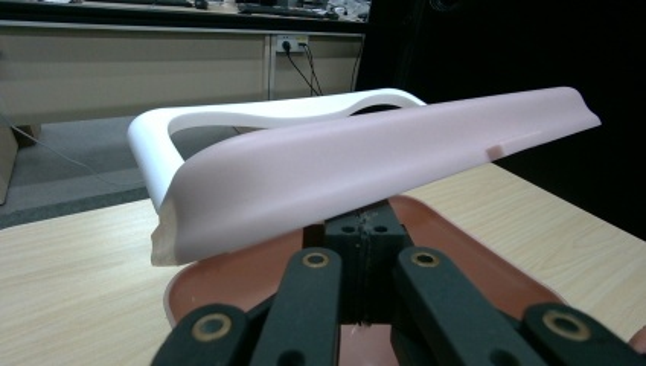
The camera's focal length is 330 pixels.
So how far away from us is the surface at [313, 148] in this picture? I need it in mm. I'd estimate 86 mm.
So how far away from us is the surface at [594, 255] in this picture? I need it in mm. I'd estimate 461 mm.
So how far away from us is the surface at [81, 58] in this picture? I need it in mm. I'd estimate 1224 mm.
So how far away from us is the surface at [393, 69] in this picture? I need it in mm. I'd estimate 1466 mm.
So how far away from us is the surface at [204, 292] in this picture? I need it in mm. I'd estimate 222 mm.
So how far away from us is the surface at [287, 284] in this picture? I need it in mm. I'd estimate 64 mm.
